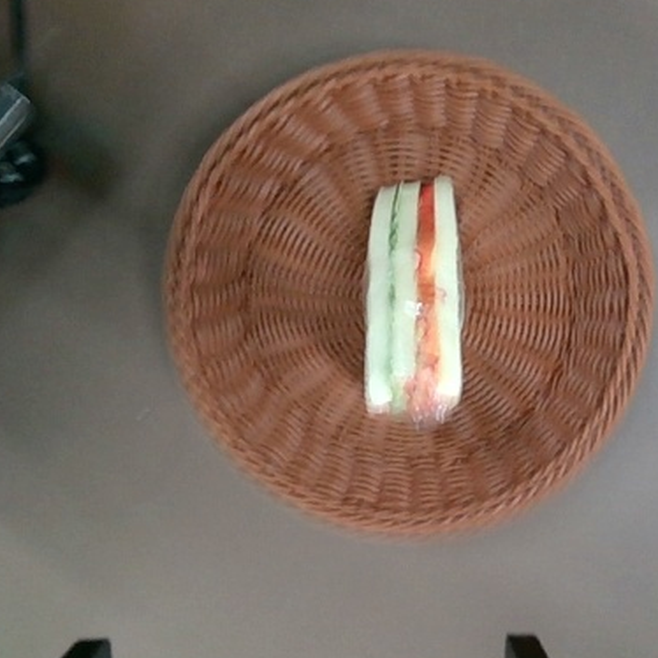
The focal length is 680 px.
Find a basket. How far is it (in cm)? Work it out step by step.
Position in the image: (259, 386)
Endpoints: (330, 66), (489, 521)
Apparent span = sqrt((489 - 330)**2 + (521 - 66)**2) = 482 px
Actual span ~ 29.0 cm
Depth = focal length * actual span / apparent span = 680 * 29.0 / 482 = 40.9 cm
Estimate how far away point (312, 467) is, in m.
0.454
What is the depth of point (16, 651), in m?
0.535
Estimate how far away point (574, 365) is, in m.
0.444
